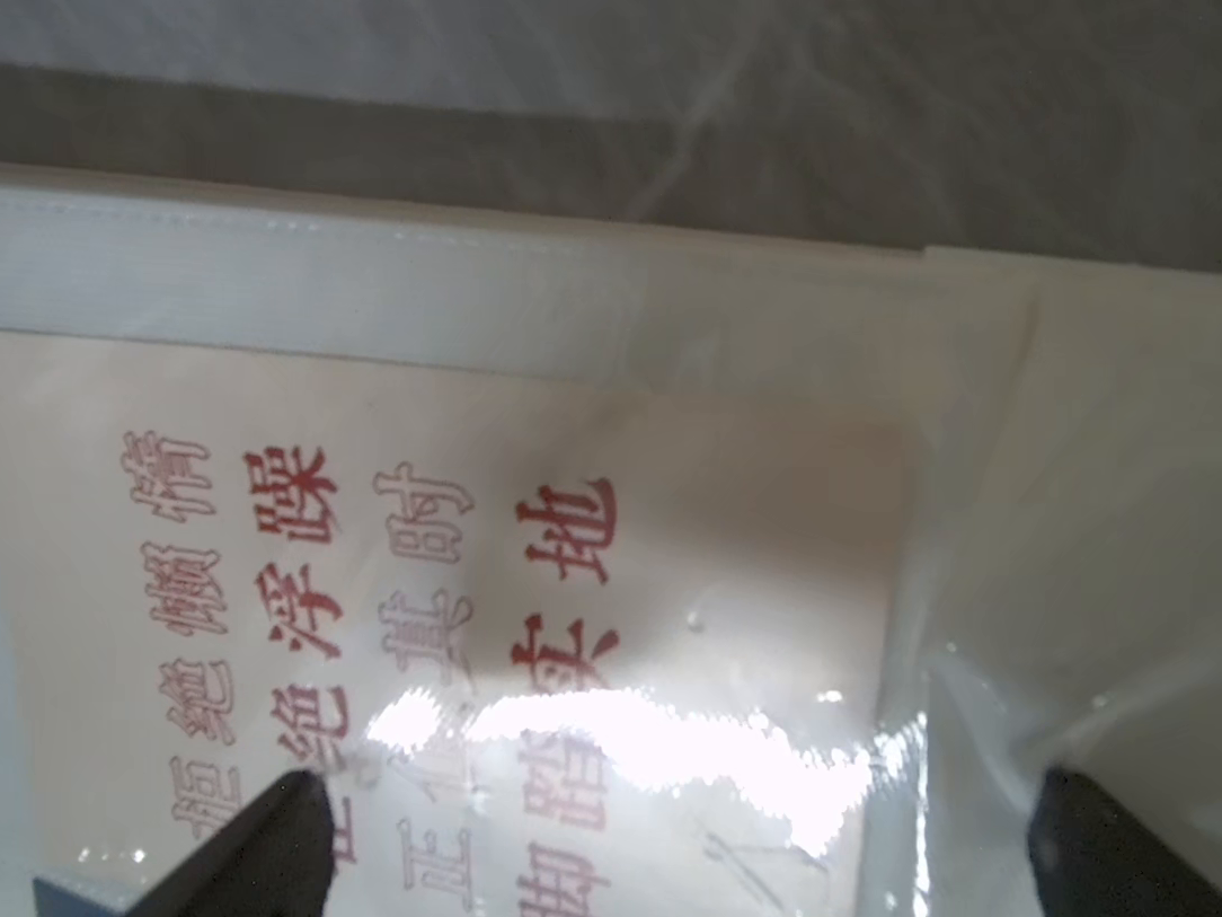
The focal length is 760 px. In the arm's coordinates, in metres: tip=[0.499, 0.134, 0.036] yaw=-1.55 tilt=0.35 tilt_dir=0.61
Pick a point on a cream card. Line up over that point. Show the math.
Cream card: pixel (515, 599)
Spot straight below the gripper: (705, 737)
Gap right in the picture ≈ -0.029 m
Gap up in the picture ≈ 0.018 m
Picture right, in the arm's axes = (cos(yaw), sin(yaw)) = (cos(-1.55), sin(-1.55)) = (0.021, -1.000)
Picture up, in the arm's axes = (-sin(yaw), cos(yaw)) = (1.000, 0.021)
Move = gap right × picture right + gap up × picture up = -0.029 × (0.021, -1.000) + 0.018 × (1.000, 0.021) = (0.017, 0.029) m
Target = tip + move = (0.499, 0.134) + (0.017, 0.029) = (0.516, 0.163) m
Distance to move = √(0.017² + 0.029²) = 0.034 m
Already lined up (within 0.02 m)? 0.034 ≥ 0.02, so no
